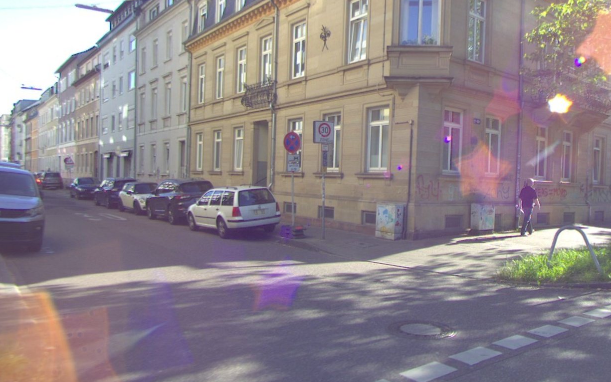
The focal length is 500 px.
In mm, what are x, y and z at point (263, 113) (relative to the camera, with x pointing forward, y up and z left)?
(20715, 3069, 1714)

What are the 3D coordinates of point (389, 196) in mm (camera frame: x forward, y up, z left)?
(14424, -164, -2496)

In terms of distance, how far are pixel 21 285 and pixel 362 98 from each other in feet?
35.1

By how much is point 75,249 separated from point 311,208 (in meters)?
8.16

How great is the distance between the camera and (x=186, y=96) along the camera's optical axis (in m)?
28.4

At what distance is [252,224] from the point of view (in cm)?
1431

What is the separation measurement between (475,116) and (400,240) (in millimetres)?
4725

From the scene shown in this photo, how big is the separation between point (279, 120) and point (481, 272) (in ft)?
40.6

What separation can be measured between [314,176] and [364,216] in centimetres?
310

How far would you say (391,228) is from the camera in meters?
13.7

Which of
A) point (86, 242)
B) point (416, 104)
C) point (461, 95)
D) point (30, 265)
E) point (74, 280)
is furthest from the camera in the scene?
point (461, 95)

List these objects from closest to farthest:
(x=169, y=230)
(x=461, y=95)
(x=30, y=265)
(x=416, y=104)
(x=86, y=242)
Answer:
(x=30, y=265)
(x=86, y=242)
(x=416, y=104)
(x=461, y=95)
(x=169, y=230)

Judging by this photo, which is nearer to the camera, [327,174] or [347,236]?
[347,236]

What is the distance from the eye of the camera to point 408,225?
1360 cm

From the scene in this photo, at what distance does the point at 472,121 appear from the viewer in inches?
585

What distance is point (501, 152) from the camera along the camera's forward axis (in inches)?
636

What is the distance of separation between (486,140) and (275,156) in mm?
8341

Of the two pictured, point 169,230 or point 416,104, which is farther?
point 169,230

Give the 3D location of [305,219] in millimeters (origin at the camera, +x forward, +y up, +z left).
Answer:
(17908, -977, -11)

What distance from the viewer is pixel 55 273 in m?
8.57

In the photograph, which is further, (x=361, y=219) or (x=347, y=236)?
(x=361, y=219)

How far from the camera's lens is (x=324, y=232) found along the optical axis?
14974 millimetres

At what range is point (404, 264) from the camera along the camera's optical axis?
33.4ft
